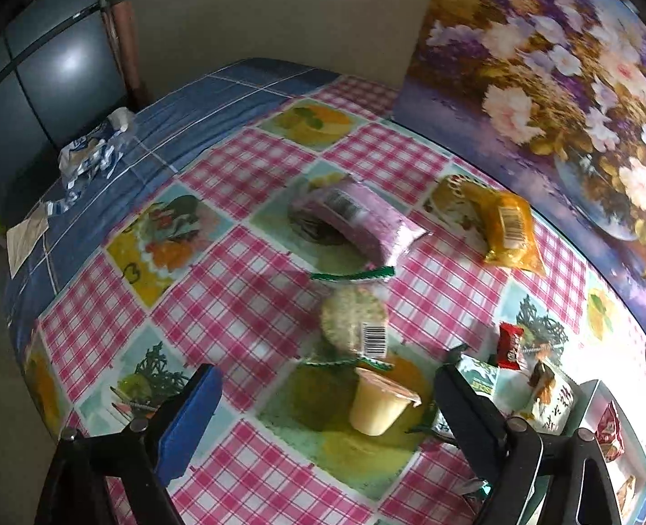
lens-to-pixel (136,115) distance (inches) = 15.9
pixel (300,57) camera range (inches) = 18.9
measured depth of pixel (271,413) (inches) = 6.9
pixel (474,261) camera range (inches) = 9.6
